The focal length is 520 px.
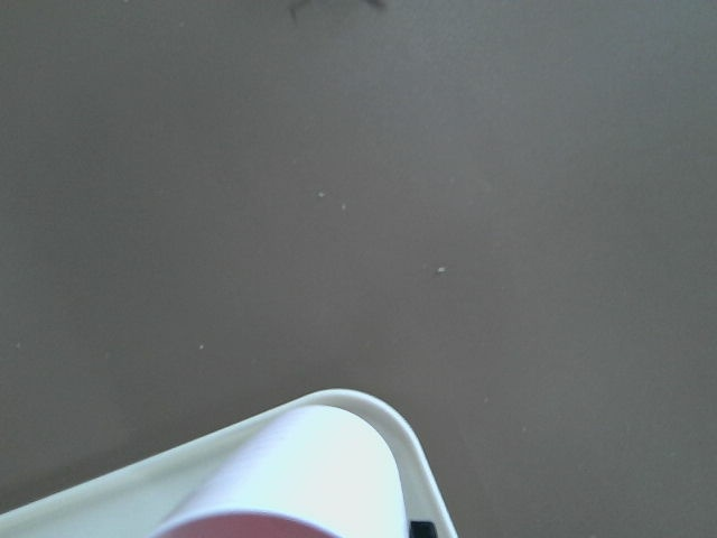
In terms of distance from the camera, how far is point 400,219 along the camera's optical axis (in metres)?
0.226

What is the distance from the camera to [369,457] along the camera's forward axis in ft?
0.627

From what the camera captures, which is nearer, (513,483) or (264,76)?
(513,483)

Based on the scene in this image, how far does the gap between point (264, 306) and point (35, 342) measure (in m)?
0.111

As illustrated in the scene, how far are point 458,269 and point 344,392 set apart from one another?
2.79 inches

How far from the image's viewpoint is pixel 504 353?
0.216 metres

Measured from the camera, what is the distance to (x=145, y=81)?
0.806ft

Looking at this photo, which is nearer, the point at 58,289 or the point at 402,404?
the point at 402,404

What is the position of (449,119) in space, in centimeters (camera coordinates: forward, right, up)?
(22.7, 3.9, 6.5)

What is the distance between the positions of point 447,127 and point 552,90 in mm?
47

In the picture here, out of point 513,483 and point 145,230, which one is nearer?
point 513,483

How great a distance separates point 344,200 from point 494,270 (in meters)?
0.072

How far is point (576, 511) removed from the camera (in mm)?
207

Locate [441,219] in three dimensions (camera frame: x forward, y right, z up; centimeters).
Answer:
(22.4, 3.5, 2.1)

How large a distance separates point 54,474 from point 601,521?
0.237 m

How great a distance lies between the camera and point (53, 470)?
23.4 cm

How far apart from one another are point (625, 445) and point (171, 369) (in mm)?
194

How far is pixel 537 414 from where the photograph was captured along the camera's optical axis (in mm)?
212

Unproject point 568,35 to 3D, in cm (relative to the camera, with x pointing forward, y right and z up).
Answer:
(22.4, 9.0, 10.0)

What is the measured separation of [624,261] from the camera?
21.3cm

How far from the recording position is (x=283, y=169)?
0.768ft
